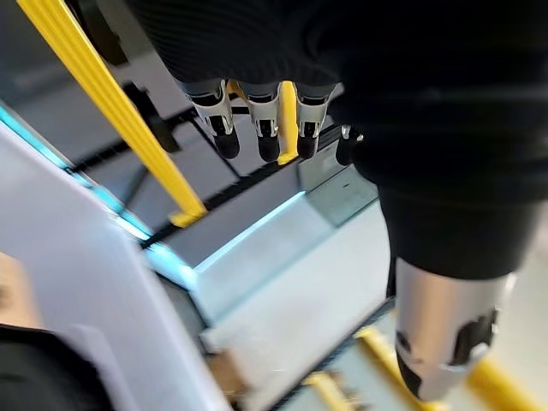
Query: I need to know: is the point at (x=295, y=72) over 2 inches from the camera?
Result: yes
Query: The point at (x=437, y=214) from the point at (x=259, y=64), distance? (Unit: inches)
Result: 2.5 inches
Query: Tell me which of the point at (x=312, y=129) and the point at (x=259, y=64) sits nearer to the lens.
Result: the point at (x=259, y=64)
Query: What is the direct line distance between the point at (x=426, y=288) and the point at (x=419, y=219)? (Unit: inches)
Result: 0.8 inches
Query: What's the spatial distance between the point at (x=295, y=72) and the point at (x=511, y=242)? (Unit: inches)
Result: 2.8 inches
